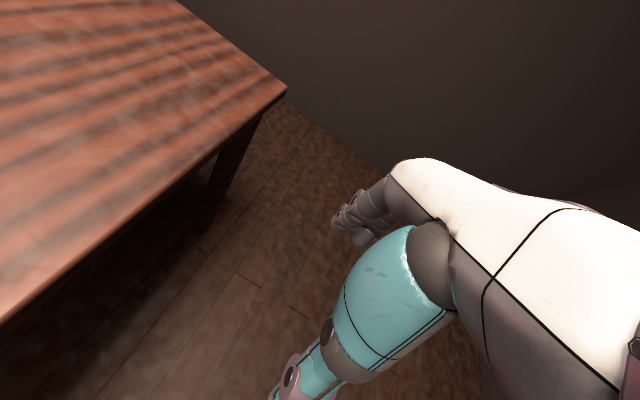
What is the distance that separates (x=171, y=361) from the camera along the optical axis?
0.899 m

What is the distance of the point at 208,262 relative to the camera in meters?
1.127

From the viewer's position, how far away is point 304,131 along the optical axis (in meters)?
1.944

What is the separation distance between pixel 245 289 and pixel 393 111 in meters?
1.422

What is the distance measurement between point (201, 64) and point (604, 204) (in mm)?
2109

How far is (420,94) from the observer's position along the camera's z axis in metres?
1.702

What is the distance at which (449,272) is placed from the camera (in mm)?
82

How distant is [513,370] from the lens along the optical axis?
0.208ft

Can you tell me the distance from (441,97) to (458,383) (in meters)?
1.604

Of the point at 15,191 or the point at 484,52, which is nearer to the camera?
the point at 15,191

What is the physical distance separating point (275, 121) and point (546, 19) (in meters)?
1.516

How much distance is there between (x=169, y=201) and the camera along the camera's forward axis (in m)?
1.182

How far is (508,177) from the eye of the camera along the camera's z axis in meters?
1.848

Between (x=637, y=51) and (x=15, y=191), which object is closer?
(x=15, y=191)

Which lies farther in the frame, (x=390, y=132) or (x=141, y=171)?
(x=390, y=132)

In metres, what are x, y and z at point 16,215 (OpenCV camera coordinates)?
(-0.349, 0.018, 0.316)

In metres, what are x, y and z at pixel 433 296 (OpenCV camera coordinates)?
(0.037, 0.031, 0.089)

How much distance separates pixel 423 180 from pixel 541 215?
0.164ft

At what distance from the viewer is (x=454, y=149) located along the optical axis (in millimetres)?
1849

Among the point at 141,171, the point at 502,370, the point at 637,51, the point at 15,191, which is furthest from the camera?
the point at 637,51

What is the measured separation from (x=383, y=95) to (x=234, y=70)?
1.318 m

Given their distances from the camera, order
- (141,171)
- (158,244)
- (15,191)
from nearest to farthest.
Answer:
(15,191)
(141,171)
(158,244)

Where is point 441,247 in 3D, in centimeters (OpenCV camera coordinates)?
(3.9, 1.5, 8.8)
